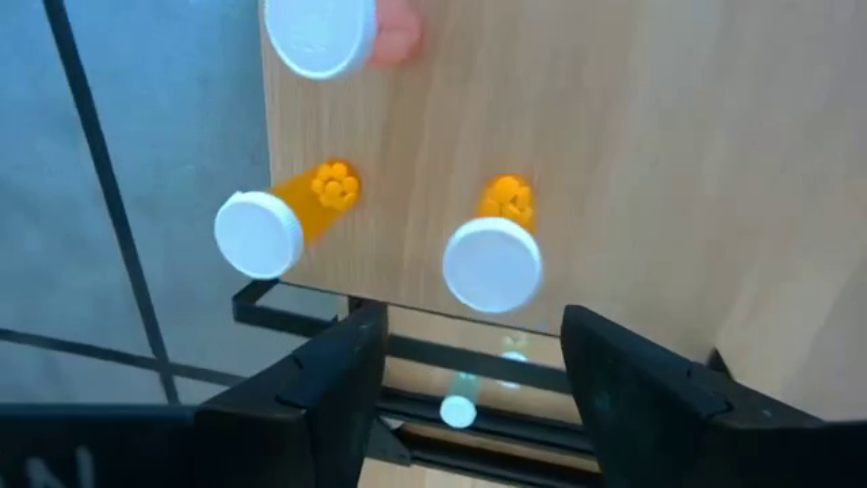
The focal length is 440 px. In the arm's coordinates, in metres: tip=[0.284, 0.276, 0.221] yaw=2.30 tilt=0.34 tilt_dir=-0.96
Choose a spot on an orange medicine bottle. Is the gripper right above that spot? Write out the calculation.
Orange medicine bottle: at (268, 222)
Spot straight below the gripper: (488, 305)
Offset right in the picture ≈ -0.065 m
Offset up in the picture ≈ 0.018 m
Picture right, in the arm's axes = (cos(yaw), sin(yaw)) = (cos(2.30), sin(2.30)) = (-0.666, 0.746)
Picture up, in the arm's axes = (-sin(yaw), cos(yaw)) = (-0.746, -0.666)
Move = offset right × picture right + offset up × picture up = -0.065 × (-0.666, 0.746) + 0.018 × (-0.746, -0.666) = (0.030, -0.060) m
New position = tip + move = (0.284, 0.276) + (0.030, -0.060) = (0.314, 0.216) m
Distance to move = √(0.030² + (-0.060)²) = 0.067 m
Lined up (within 0.02 m)? 0.067 ≥ 0.02, so no
